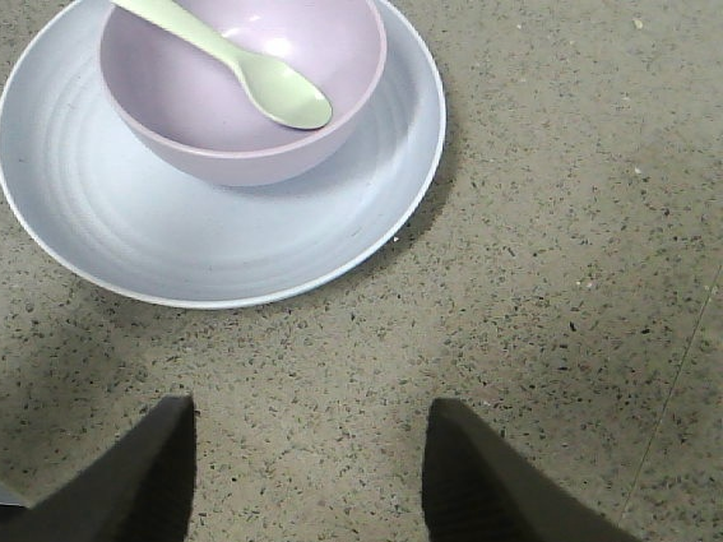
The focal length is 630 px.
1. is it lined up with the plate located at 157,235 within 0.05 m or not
Nope
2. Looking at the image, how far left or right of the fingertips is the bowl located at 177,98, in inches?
Left 3 in
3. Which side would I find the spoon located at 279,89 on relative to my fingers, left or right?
Left
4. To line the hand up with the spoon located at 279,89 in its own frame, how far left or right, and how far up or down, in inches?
Left 1 in and up 2 in
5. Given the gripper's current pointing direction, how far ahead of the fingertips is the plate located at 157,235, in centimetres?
19 cm
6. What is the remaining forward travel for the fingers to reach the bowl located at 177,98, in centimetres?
24 cm
